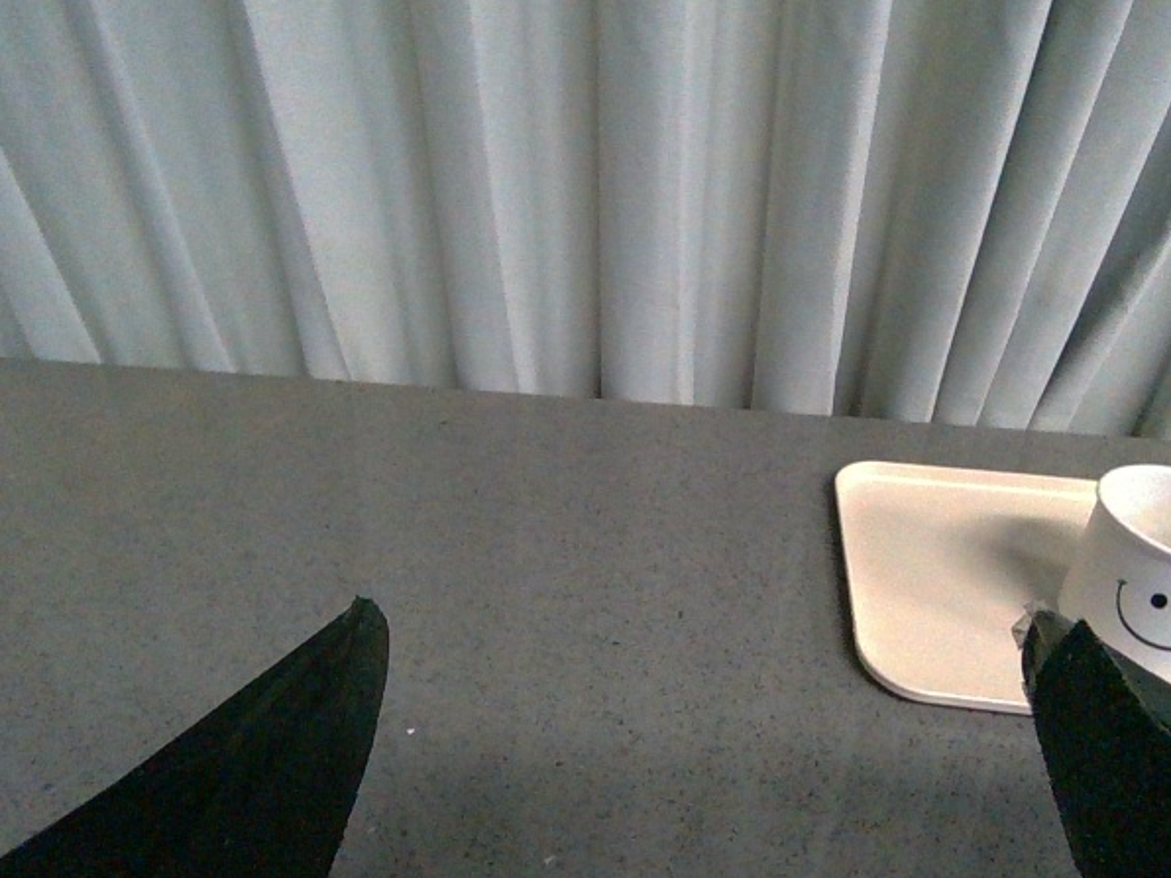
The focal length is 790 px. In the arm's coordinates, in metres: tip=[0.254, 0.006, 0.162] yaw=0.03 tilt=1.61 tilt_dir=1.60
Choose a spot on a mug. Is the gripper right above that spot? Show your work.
Mug: pixel (1164, 570)
Where the gripper would land: below the picture
Error right in the picture ≈ 0.241 m
Error up in the picture ≈ 0.211 m
Picture right, in the arm's axes = (cos(yaw), sin(yaw)) = (cos(0.03), sin(0.03)) = (1.000, 0.030)
Picture up, in the arm's axes = (-sin(yaw), cos(yaw)) = (-0.030, 1.000)
Move = error right * picture right + error up * picture up = 0.241 * (1.000, 0.030) + 0.211 * (-0.030, 1.000) = (0.235, 0.218) m
Goal = tip + move = (0.254, 0.006) + (0.235, 0.218) = (0.489, 0.224) m
Length of the move = sqrt(0.235^2 + 0.218^2) = 0.321 m
Lined up (within 0.02 m)? 0.321 >= 0.02, so no
